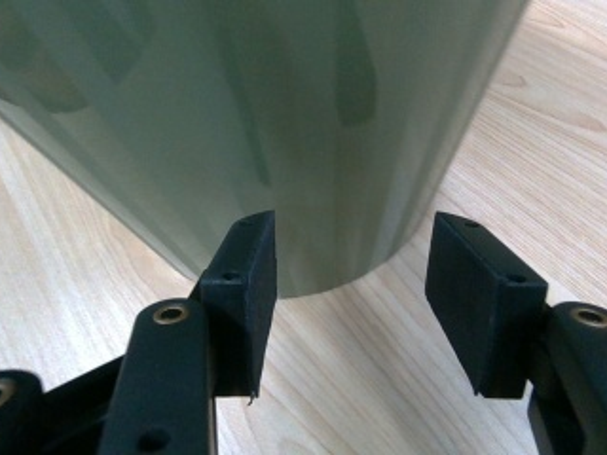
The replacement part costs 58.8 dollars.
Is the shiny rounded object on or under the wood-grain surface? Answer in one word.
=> On
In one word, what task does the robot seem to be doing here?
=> Grasping
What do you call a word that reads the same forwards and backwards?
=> A palindrome
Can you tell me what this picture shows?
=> Two black gripper fingers are open in front of a smooth, shiny grey-green object with a rounded base on a light wood-grain surface.
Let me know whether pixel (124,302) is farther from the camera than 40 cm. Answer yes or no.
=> no
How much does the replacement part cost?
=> 58.8 dollars
